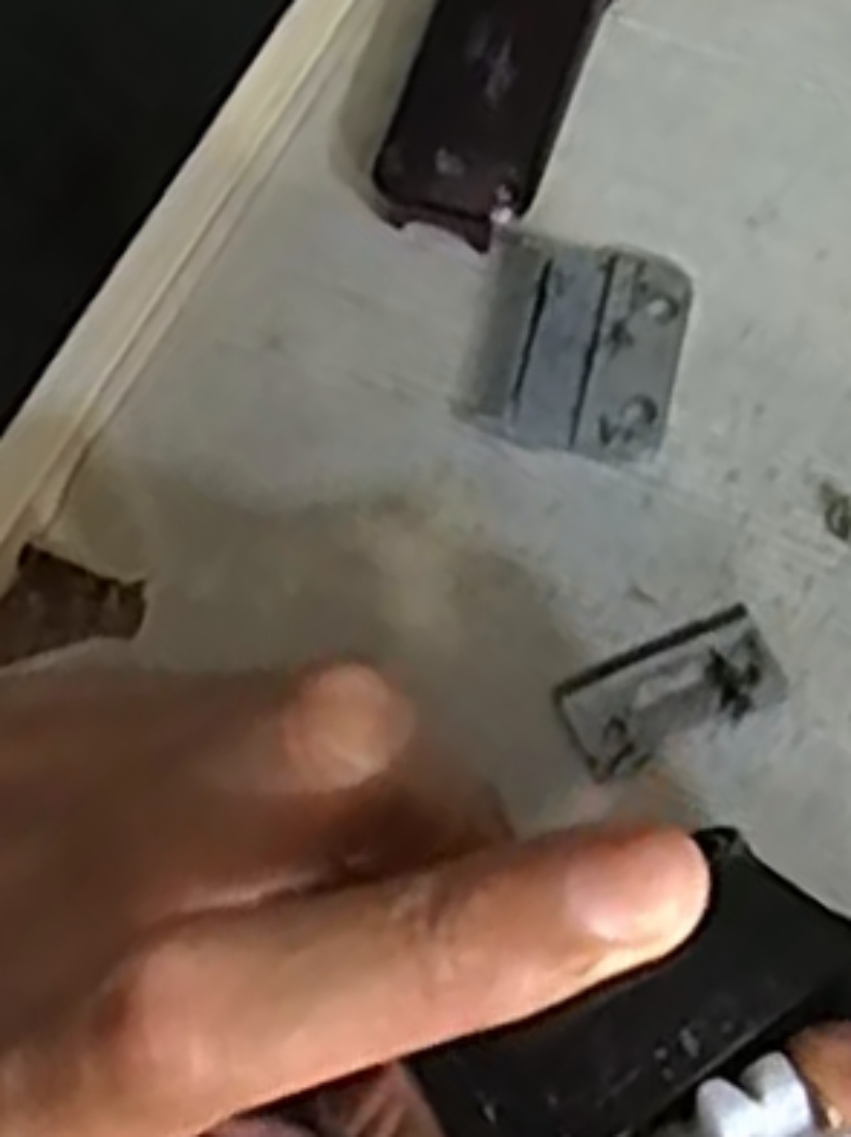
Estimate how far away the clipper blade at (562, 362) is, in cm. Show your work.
Endpoints: (594, 245), (552, 452)
Physical size ≈ 4.3 cm
Size in the image = √((594 − 552)² + (452 − 245)²) = 211 px
Focal length ≈ 1850 px
Distance = focal length × physical size / size in the image = 1850 × 4.3 / 211 = 37.7 cm
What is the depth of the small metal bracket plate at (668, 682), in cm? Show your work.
Endpoints: (569, 741), (765, 641)
Physical size ≈ 4.1 cm
Size in the image = √((765 − 569)² + (741 − 641)²) = 220 px
Distance = focal length × physical size / size in the image = 1850 × 4.1 / 220 = 34.5 cm
